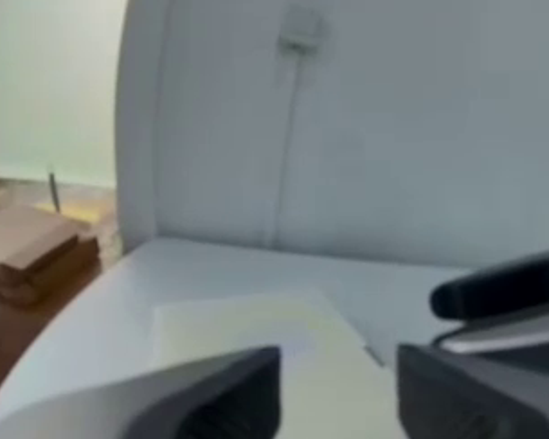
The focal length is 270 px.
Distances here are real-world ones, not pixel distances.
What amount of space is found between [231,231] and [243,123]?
0.852 ft

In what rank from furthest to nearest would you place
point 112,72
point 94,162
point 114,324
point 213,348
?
point 94,162 > point 112,72 > point 114,324 > point 213,348

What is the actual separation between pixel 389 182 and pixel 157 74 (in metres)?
0.58

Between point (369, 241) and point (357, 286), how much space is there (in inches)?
7.87

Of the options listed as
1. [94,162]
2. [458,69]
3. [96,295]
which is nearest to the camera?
[96,295]

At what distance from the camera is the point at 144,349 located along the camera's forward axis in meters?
0.35

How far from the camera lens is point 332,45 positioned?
1.709ft

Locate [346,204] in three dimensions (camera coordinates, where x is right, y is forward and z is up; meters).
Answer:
(0.177, 0.653, 0.038)

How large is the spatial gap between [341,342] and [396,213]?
0.45 m

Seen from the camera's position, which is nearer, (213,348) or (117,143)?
(213,348)

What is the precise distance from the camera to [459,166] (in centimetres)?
60.8

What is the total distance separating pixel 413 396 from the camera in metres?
0.07

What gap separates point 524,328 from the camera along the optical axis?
67 mm

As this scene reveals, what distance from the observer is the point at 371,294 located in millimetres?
506

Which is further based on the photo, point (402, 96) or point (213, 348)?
point (402, 96)

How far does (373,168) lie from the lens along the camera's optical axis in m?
0.62

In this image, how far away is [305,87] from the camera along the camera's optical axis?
557 millimetres

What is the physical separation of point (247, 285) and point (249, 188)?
234 mm

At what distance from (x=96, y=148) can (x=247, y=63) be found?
0.72 meters

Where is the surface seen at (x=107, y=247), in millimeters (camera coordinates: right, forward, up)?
(-437, 683, -71)

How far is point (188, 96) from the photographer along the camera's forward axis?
1.850ft

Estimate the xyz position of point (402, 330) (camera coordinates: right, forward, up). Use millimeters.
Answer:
(212, 410, -194)
